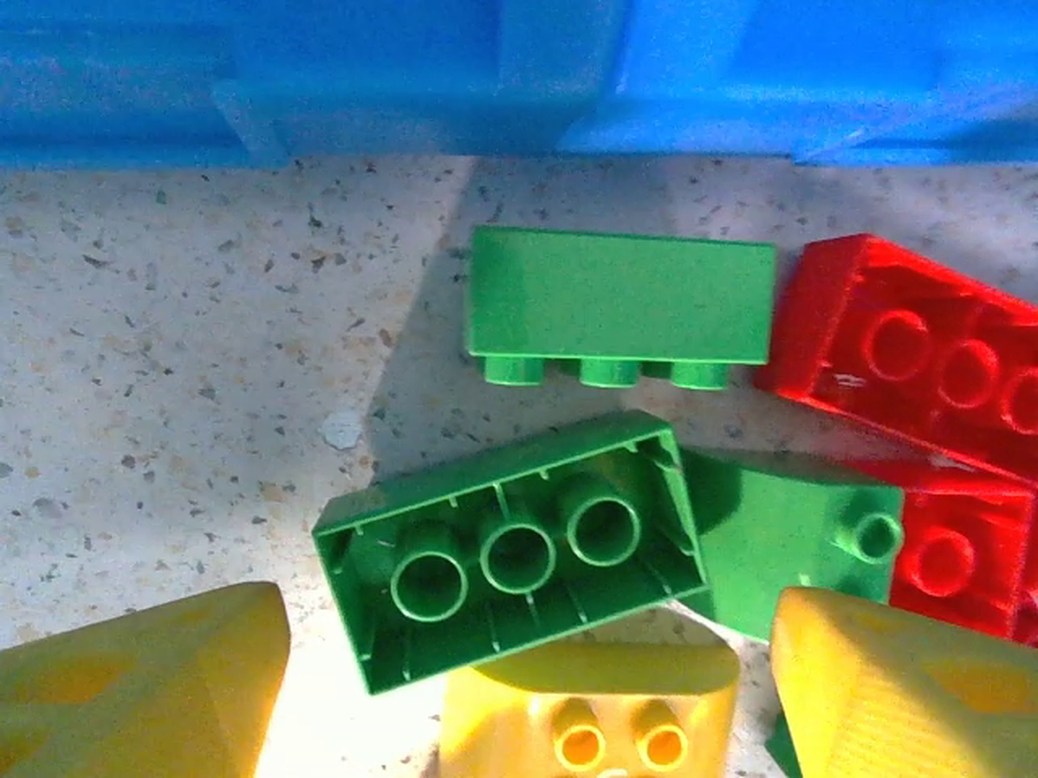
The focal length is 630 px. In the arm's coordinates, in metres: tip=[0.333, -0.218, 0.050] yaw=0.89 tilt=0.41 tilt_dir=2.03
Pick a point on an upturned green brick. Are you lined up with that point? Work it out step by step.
Upturned green brick: at (511, 551)
Going straight down, the gripper lands at: (510, 575)
Error right in the image ≈ 0.002 m
Error up in the image ≈ 0.003 m
Image right, in the arm's axes = (cos(yaw), sin(yaw)) = (cos(0.89), sin(0.89)) = (0.629, 0.777)
Image up, in the arm's axes = (-sin(yaw), cos(yaw)) = (-0.777, 0.629)
Move = error right * image right + error up * image up = 0.002 * (0.629, 0.777) + 0.003 * (-0.777, 0.629) = (-0.001, 0.003) m
New position = tip + move = (0.333, -0.218) + (-0.001, 0.003) = (0.332, -0.215) m
Distance to move = sqrt((-0.001)^2 + 0.003^2) = 0.003 m
Lined up (within 0.02 m)? 0.003 < 0.02, so yes
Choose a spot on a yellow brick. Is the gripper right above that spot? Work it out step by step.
Yellow brick: at (594, 713)
Going straight down, the gripper lands at: (510, 575)
Error right in the image ≈ 0.016 m
Error up in the image ≈ -0.028 m
Image right, in the arm's axes = (cos(yaw), sin(yaw)) = (cos(0.89), sin(0.89)) = (0.629, 0.777)
Image up, in the arm's axes = (-sin(yaw), cos(yaw)) = (-0.777, 0.629)
Move = error right * image right + error up * image up = 0.016 * (0.629, 0.777) + (-0.028) * (-0.777, 0.629) = (0.032, -0.005) m
New position = tip + move = (0.333, -0.218) + (0.032, -0.005) = (0.365, -0.223) m
Distance to move = sqrt(0.032^2 + (-0.005)^2) = 0.032 m
Lined up (within 0.02 m)? 0.032 >= 0.02, so no
